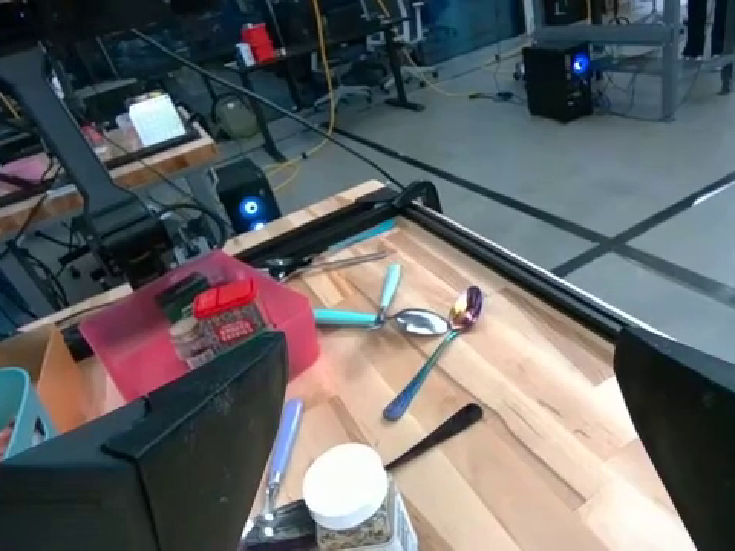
Prompt: If the spice jar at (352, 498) is the target, is a rightward correction in the camera view the wrong move?
Response: Yes

Prompt: If this photo were flipped horizontally, would the spice jar appear on the right or left side of the gripper?
Response: Right

